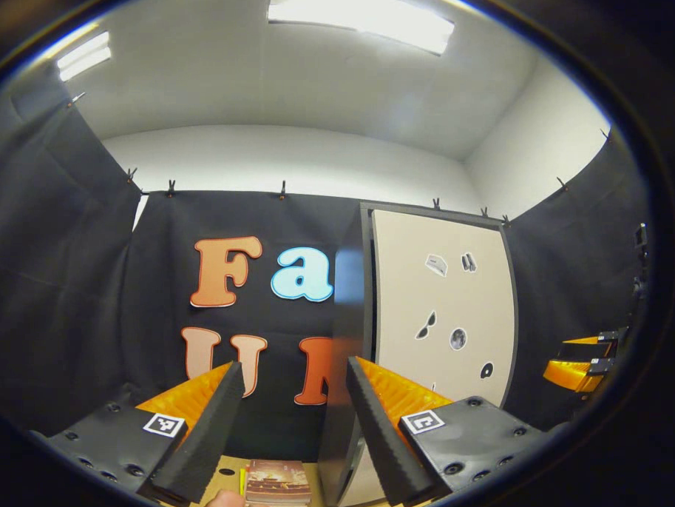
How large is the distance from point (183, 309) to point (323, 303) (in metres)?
0.512

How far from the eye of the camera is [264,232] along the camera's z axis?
90.5 centimetres

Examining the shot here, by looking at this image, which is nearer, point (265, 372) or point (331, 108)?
point (265, 372)

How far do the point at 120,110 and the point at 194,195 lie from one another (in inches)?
82.54

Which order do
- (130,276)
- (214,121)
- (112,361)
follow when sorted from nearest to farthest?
(112,361) → (130,276) → (214,121)

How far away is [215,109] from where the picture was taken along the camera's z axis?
5.627 feet

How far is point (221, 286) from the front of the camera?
2.500ft

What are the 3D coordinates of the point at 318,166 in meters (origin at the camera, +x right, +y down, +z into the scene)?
(-0.145, -0.871, 1.972)

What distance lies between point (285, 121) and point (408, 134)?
4.072ft

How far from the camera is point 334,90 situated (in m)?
1.610

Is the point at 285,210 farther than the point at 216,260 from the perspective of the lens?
Yes

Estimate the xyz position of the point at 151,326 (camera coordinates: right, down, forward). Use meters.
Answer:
(-0.670, 0.314, 0.637)

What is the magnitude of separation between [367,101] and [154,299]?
7.312 feet

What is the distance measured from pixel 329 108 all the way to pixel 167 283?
2.107 m

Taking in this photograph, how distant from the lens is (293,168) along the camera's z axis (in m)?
1.924

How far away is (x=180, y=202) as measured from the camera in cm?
87.8

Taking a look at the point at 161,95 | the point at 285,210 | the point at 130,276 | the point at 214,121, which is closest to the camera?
the point at 130,276

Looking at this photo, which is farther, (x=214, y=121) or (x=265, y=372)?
(x=214, y=121)

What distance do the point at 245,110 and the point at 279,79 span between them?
1.801 feet

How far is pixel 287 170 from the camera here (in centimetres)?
190.3

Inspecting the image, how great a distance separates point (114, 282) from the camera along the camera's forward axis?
0.580 m

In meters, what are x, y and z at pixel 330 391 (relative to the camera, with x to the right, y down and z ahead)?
(0.001, 0.491, 0.629)

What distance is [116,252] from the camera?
0.617m
